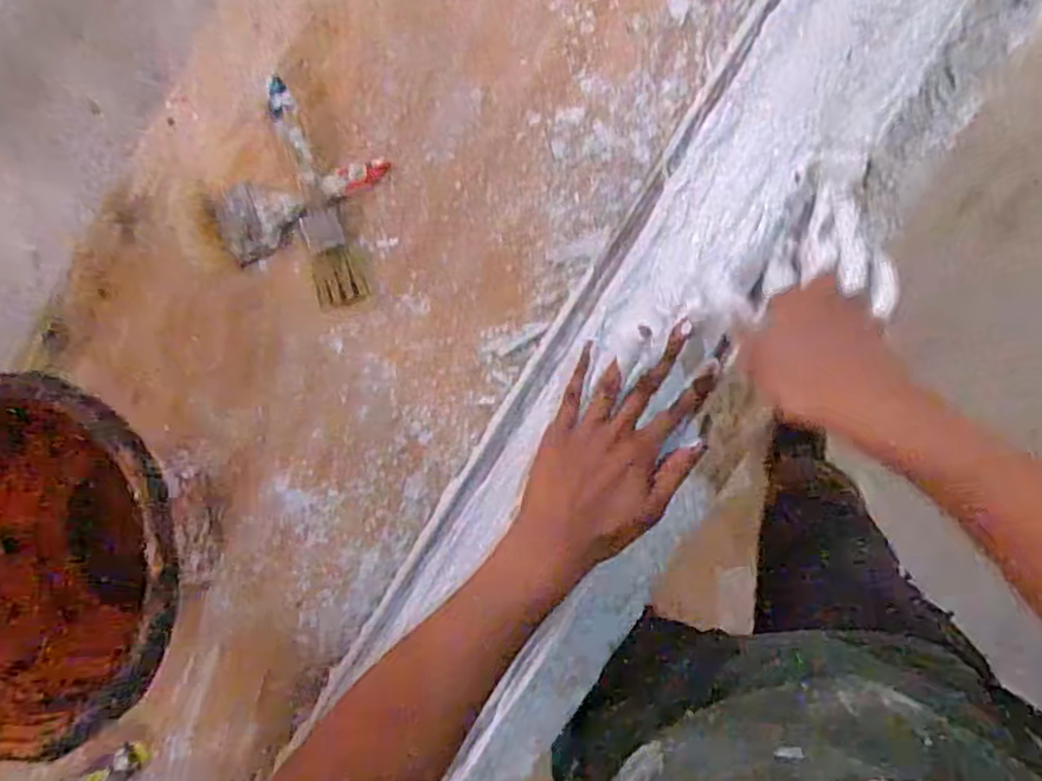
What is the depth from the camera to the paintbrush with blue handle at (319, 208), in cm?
59.6
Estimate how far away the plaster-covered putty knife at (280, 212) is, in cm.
60.7
